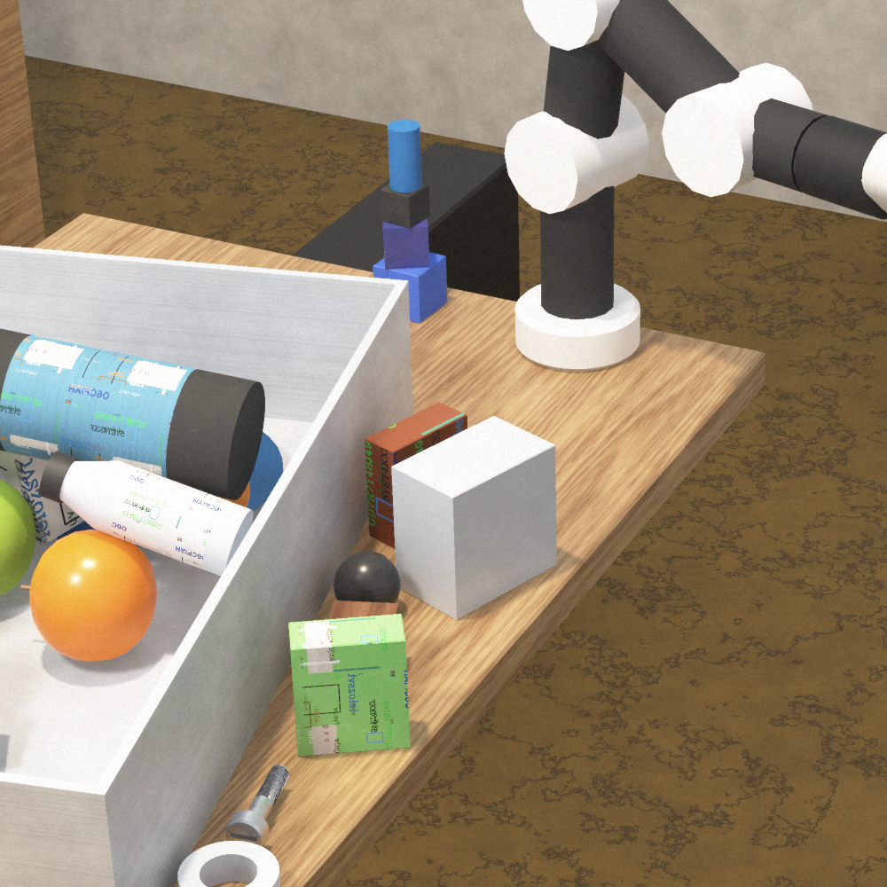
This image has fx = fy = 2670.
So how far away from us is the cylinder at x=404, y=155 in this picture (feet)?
6.6 feet.
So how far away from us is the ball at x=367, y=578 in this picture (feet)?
5.5 feet.
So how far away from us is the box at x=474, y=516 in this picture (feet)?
5.5 feet.
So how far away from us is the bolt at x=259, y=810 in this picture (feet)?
5.0 feet.
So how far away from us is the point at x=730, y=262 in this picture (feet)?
13.7 feet.
